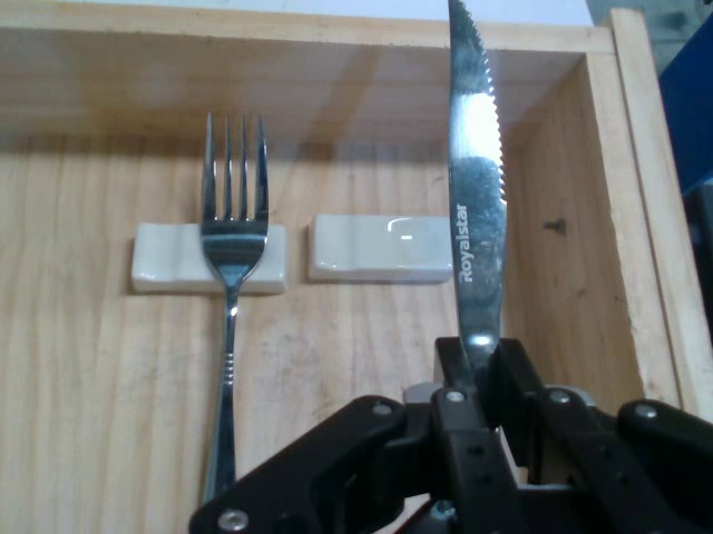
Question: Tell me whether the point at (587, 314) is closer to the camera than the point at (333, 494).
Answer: no

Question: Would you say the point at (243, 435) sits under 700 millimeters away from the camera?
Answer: yes

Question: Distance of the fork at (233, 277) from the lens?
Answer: roughly 328 millimeters

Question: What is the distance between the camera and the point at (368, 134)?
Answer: roughly 374 millimeters

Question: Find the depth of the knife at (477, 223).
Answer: roughly 181 millimeters

